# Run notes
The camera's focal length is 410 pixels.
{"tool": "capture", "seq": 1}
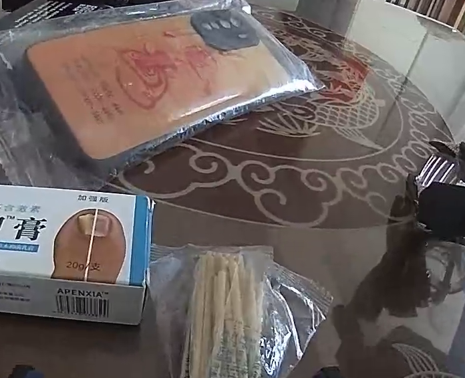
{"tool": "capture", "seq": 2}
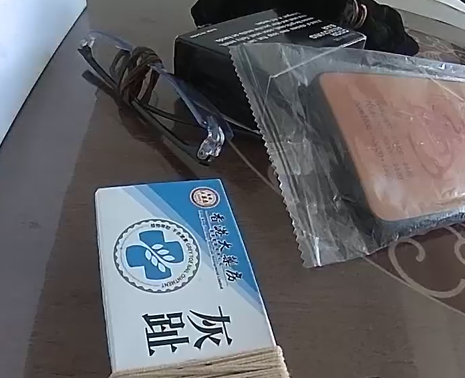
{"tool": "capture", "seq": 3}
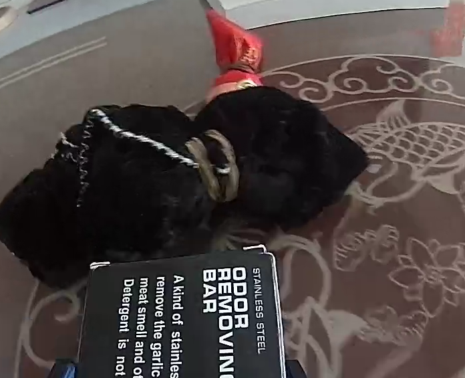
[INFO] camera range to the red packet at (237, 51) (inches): 10.2
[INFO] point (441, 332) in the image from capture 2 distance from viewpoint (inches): 5.2
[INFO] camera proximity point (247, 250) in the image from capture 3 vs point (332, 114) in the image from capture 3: point (247, 250) in the image from capture 3
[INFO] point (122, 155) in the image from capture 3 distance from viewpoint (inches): 6.0
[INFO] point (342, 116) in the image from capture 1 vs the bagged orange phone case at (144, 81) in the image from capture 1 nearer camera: bagged orange phone case at (144, 81) in the image from capture 1
